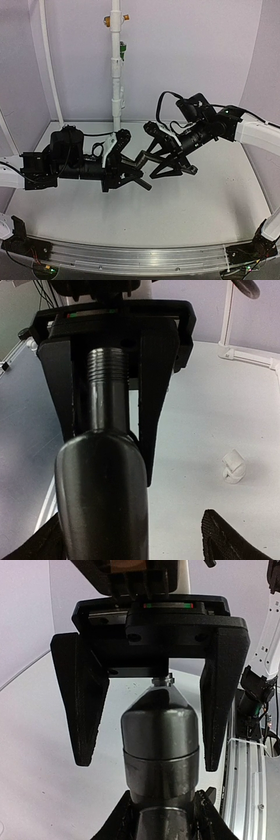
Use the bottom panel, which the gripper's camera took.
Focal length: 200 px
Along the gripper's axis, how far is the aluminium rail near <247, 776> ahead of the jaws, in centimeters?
approximately 21.0 centimeters
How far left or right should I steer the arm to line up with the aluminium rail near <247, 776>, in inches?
6.8 inches right
